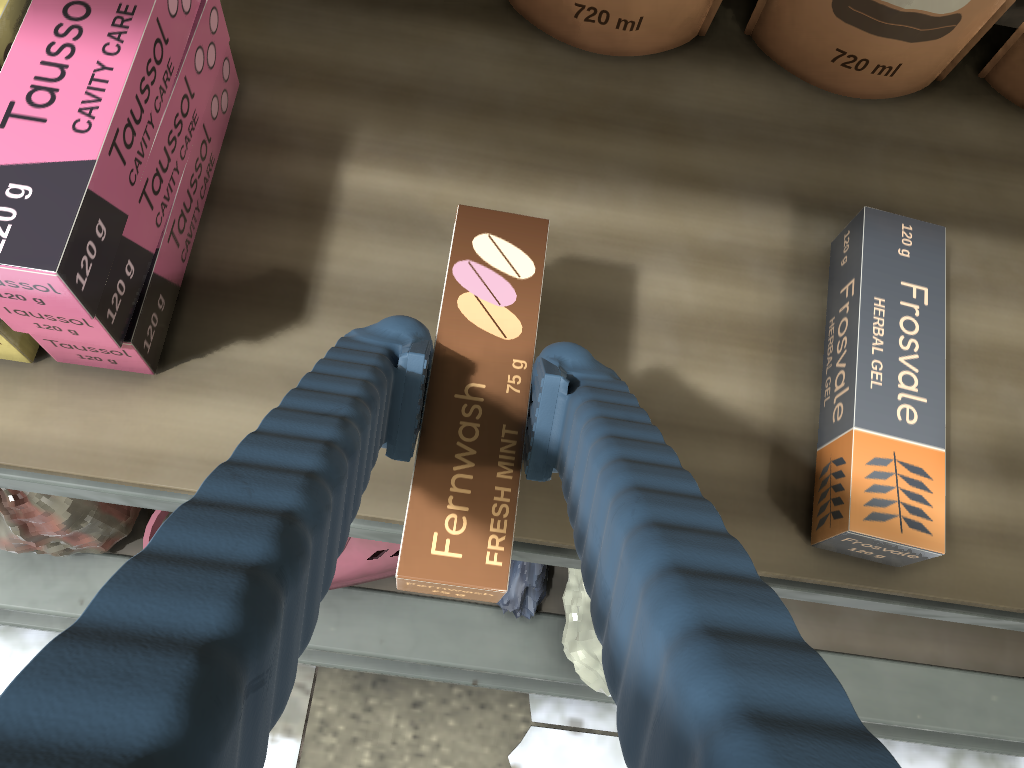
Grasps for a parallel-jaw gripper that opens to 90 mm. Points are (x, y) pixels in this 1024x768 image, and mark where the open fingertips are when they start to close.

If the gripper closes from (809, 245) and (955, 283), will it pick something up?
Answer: No

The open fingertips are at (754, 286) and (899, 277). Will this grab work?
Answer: No

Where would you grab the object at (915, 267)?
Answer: [[792, 359], [947, 407]]

